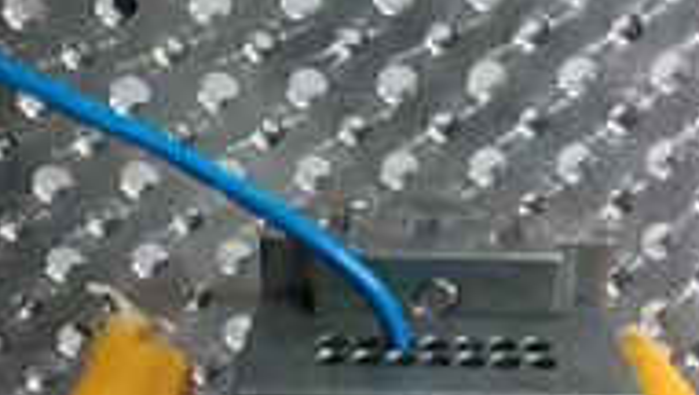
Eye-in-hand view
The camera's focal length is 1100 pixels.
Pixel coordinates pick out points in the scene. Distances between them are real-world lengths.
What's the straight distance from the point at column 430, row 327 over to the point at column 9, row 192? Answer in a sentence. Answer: The distance separating the point at column 430, row 327 and the point at column 9, row 192 is roughly 0.158 meters.
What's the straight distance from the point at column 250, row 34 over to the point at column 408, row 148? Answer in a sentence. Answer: The distance separating the point at column 250, row 34 and the point at column 408, row 148 is roughly 0.043 meters.
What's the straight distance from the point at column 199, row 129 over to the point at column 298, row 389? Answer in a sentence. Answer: The distance separating the point at column 199, row 129 and the point at column 298, row 389 is roughly 0.139 meters.
